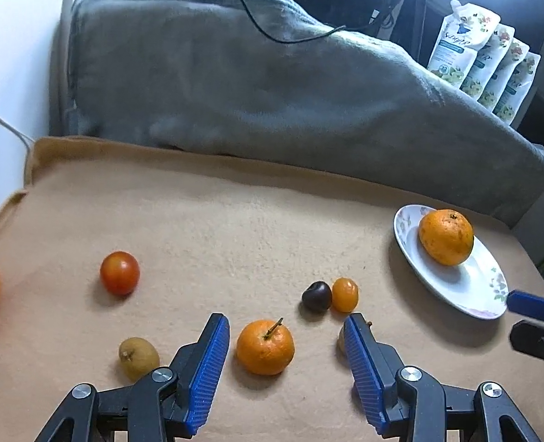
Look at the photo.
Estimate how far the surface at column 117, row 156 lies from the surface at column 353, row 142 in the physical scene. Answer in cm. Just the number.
27.4
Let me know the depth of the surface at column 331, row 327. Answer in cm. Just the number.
20.9
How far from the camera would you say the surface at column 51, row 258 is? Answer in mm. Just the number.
186
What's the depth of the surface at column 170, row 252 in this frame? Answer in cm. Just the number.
22.7
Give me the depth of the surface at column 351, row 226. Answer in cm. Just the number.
31.3
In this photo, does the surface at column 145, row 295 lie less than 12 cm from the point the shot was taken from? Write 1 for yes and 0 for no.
0
